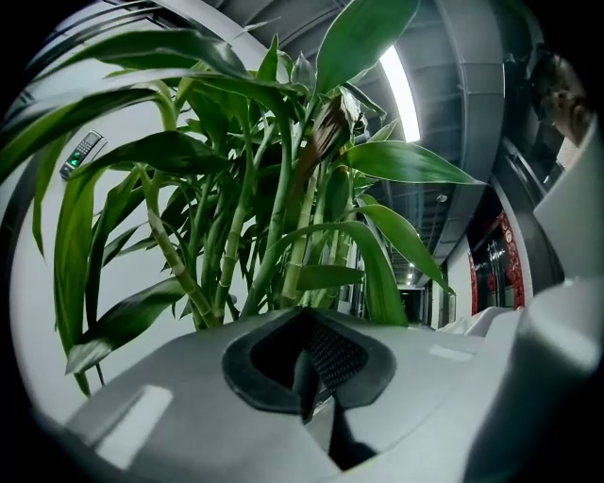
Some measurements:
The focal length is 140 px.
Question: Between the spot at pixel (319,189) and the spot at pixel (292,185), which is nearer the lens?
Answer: Weighing the spot at pixel (292,185) against the spot at pixel (319,189) for camera distance, the nearer is the spot at pixel (292,185).

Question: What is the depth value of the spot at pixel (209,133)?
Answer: Seen from the camera, the spot at pixel (209,133) lies at a depth of 0.192 meters.

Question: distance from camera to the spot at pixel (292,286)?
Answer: In this image, the depth of the spot at pixel (292,286) is roughly 0.144 meters.

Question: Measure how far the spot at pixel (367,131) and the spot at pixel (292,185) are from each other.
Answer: The distance from the spot at pixel (367,131) to the spot at pixel (292,185) is 1.896 meters.

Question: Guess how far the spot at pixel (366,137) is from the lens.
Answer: The camera is separated from the spot at pixel (366,137) by 1.370 meters.

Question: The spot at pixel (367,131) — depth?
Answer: In camera coordinates, the spot at pixel (367,131) has a depth of 1.354 meters.

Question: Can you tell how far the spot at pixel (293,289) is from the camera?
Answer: The distance between the camera and the spot at pixel (293,289) comes out to 0.145 meters.

